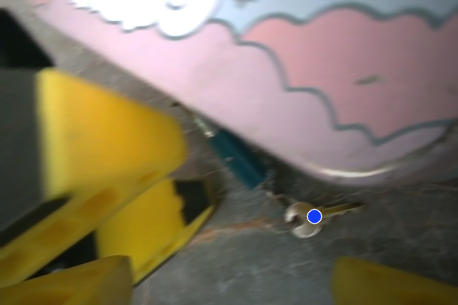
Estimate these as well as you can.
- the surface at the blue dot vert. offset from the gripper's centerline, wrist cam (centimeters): up: 0.3
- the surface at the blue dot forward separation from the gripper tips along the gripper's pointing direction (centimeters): 2.3
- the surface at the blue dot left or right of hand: right
